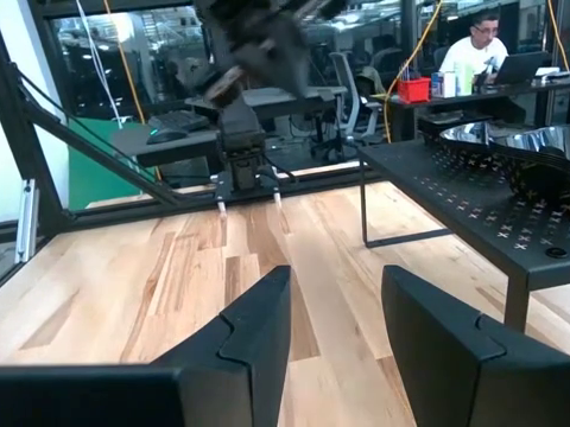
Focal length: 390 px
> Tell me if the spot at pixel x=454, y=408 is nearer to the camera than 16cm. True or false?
true
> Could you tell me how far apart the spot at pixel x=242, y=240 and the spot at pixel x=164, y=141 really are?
roughly 71.3cm
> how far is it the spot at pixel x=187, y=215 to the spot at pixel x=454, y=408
roughly 71.0cm
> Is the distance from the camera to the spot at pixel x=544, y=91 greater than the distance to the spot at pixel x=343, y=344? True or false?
true
